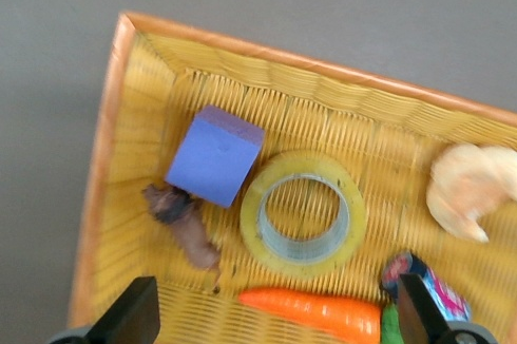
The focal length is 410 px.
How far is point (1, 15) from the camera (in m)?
0.385
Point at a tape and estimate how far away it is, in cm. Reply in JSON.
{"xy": [317, 256], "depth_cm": 37.9}
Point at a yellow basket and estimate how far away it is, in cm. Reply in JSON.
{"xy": [384, 128], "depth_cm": 39.7}
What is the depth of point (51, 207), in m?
0.406
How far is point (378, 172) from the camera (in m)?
0.403
